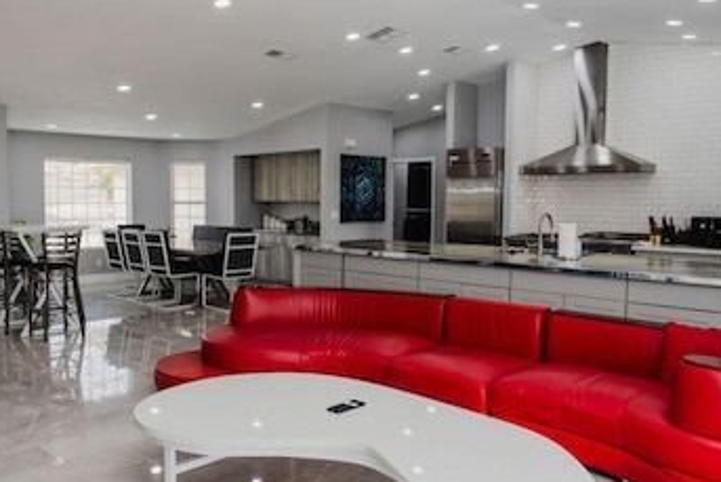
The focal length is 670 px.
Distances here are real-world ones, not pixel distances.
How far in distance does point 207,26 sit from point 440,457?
4039 millimetres

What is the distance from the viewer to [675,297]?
4.04m

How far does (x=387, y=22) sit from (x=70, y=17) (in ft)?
8.35

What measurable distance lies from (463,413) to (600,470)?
816 millimetres

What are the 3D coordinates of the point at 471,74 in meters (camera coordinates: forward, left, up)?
(8.65, -1.36, 2.08)

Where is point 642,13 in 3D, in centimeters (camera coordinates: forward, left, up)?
(594, -233, 190)

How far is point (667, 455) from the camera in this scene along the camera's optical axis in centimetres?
293

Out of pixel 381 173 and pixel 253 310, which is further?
pixel 381 173

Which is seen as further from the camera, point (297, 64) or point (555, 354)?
point (297, 64)

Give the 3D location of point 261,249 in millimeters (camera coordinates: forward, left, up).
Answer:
(9511, 1433, -121)

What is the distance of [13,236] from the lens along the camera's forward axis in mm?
6703

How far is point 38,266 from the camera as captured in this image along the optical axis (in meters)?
6.49

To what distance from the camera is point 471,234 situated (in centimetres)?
860

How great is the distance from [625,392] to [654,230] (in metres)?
4.33

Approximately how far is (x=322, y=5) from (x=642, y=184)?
4410 mm

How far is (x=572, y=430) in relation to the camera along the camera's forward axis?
330 cm

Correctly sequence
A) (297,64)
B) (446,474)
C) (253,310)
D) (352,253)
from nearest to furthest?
(446,474) → (253,310) → (352,253) → (297,64)

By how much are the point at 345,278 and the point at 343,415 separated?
9.33 ft

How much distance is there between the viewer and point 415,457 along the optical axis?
2.46 meters

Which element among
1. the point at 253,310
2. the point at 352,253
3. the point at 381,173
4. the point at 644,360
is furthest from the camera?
the point at 381,173

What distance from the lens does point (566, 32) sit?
22.5 feet

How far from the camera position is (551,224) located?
7880mm

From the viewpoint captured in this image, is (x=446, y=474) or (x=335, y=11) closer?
(x=446, y=474)
